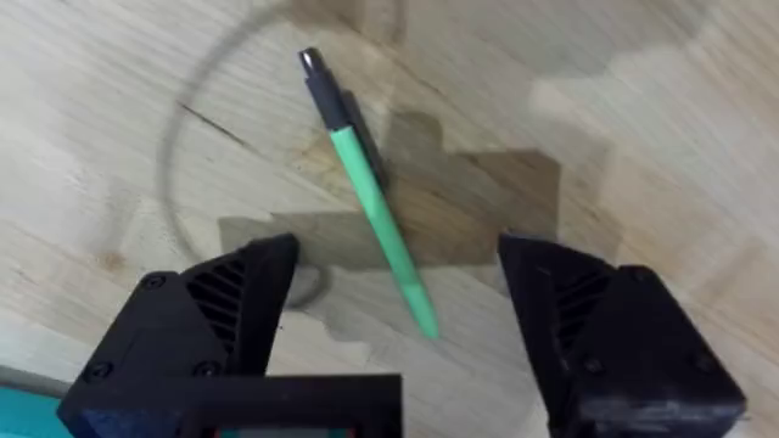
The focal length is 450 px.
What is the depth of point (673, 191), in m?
0.202
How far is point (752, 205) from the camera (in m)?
0.206
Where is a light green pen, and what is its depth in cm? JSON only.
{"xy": [320, 80], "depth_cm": 17.5}
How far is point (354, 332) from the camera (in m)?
0.226
